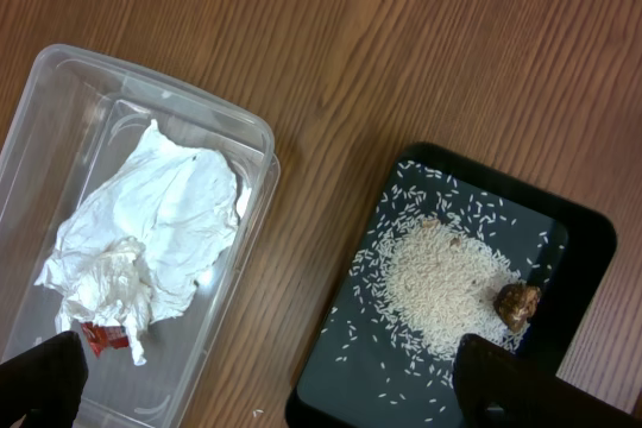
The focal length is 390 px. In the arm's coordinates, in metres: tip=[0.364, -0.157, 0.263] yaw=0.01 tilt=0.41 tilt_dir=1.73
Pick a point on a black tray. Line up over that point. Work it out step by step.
Black tray: pixel (335, 400)
Where the gripper would land: (288, 242)
Offset right in the picture ≈ 0.046 m
Offset up in the picture ≈ -0.148 m
Picture right, in the arm's axes = (cos(yaw), sin(yaw)) = (cos(0.01), sin(0.01)) = (1.000, 0.010)
Picture up, in the arm's axes = (-sin(yaw), cos(yaw)) = (-0.010, 1.000)
Move = offset right * picture right + offset up * picture up = 0.046 * (1.000, 0.010) + (-0.148) * (-0.010, 1.000) = (0.047, -0.148) m
Goal = tip + move = (0.364, -0.157) + (0.047, -0.148) = (0.411, -0.305) m
Distance to move = sqrt(0.047^2 + (-0.148)^2) = 0.155 m
Lined up before the move (within 0.02 m)? 0.155 >= 0.02, so no
